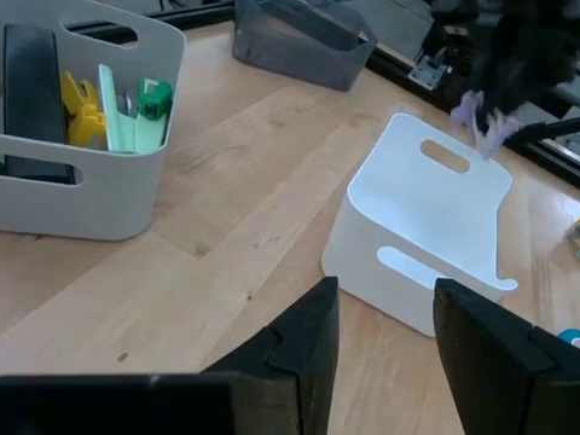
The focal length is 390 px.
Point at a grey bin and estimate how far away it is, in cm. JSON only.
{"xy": [302, 40], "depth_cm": 52.0}
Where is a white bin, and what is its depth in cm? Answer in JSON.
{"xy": [415, 225], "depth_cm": 41.3}
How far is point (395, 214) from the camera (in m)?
0.414
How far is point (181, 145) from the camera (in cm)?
36.6
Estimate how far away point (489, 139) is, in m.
0.320
